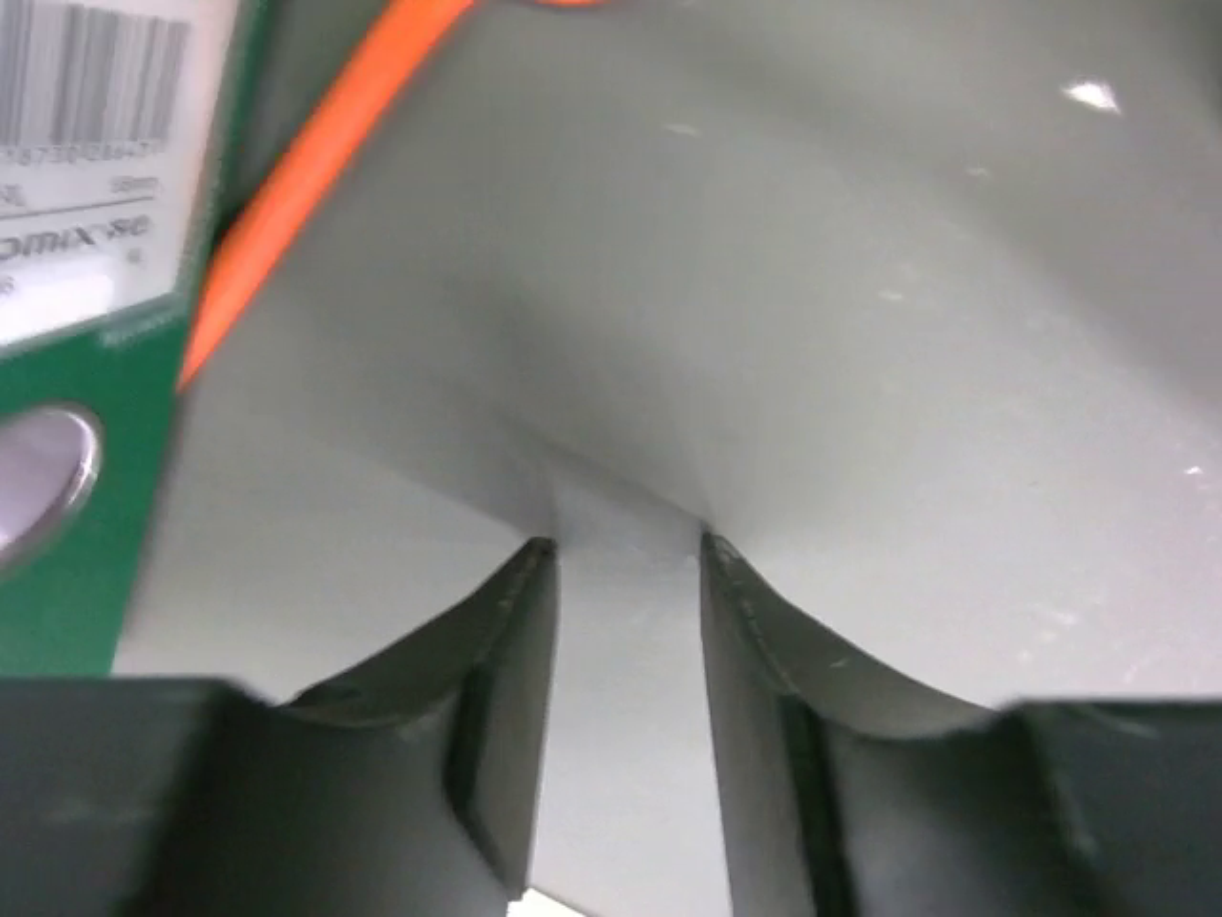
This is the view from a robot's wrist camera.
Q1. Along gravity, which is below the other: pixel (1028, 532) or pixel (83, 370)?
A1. pixel (1028, 532)

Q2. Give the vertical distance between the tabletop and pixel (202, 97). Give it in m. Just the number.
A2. 0.021

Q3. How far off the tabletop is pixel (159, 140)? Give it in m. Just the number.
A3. 0.028

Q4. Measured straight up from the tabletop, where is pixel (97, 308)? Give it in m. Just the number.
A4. 0.035

